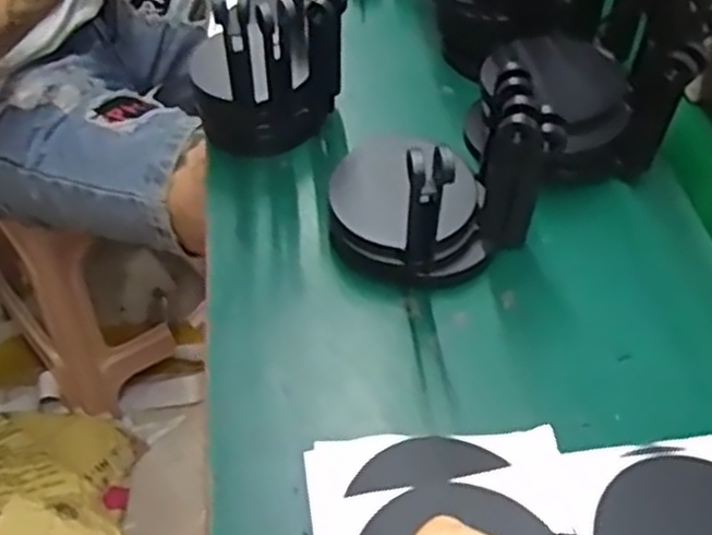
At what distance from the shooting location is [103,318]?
56.19 inches

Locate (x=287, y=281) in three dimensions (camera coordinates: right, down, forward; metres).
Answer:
(-0.049, 0.009, 0.553)

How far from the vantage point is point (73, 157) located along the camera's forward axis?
793mm

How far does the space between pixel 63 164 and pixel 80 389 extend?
0.52 m

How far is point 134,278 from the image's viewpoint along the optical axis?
1.45 meters

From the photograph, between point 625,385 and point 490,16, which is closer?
point 625,385

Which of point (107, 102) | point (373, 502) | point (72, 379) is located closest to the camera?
point (373, 502)

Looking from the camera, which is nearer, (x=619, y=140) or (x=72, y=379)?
(x=619, y=140)

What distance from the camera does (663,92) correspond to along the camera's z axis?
1.727 ft

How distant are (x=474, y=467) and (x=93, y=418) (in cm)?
100.6

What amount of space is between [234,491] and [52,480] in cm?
68.9

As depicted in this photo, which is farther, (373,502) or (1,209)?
(1,209)

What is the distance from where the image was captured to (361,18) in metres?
0.76

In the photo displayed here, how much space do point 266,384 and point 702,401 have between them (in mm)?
258

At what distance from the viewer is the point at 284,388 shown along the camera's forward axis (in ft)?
1.62

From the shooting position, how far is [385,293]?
532 mm

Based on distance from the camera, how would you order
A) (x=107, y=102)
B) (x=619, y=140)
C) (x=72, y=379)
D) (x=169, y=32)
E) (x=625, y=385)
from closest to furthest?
(x=625, y=385)
(x=619, y=140)
(x=107, y=102)
(x=169, y=32)
(x=72, y=379)

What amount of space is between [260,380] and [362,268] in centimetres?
10.9

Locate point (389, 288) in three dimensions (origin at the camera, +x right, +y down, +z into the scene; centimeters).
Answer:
(2.2, 1.4, 53.3)

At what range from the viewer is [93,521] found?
0.86 meters

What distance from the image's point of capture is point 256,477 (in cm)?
45.4

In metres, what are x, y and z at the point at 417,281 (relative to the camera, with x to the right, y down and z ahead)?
(0.039, 0.008, 0.530)

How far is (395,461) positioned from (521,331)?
0.17 metres
